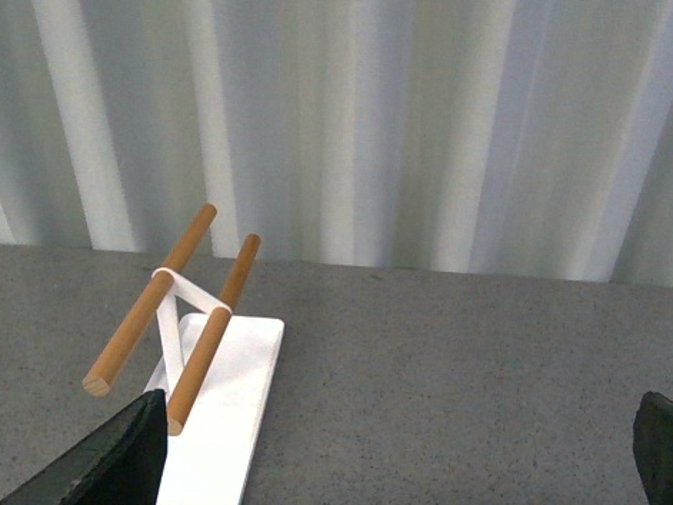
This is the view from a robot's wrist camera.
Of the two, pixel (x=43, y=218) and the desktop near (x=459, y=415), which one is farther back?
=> Pixel (x=43, y=218).
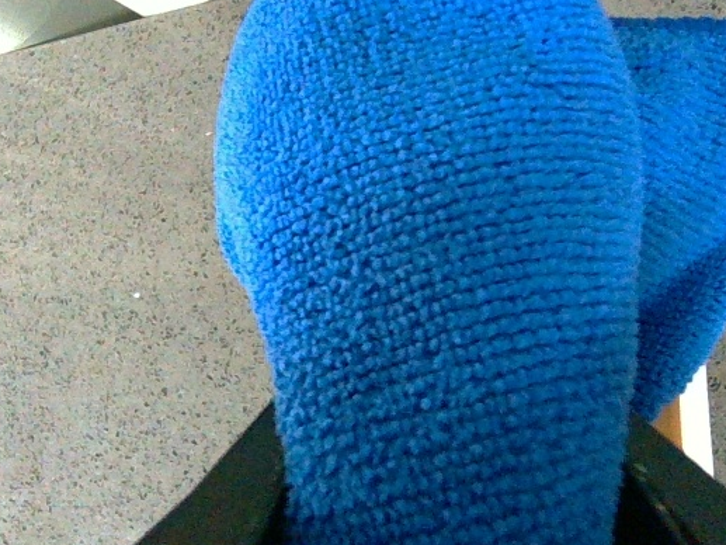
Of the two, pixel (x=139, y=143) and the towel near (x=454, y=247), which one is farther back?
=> Pixel (x=139, y=143).
